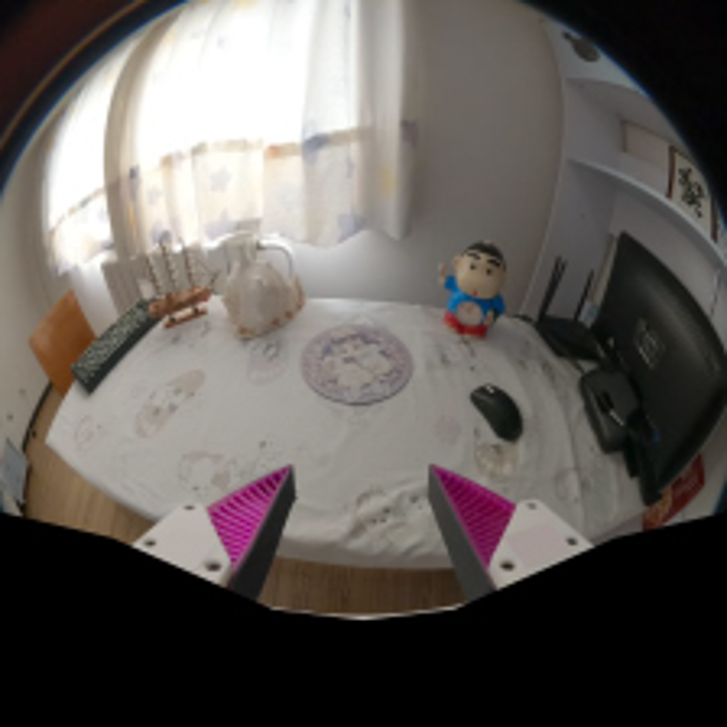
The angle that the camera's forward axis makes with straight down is 45 degrees.
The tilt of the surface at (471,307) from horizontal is 88 degrees.
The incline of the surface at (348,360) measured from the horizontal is 0 degrees.
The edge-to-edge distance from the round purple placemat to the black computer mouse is 12.4 cm.
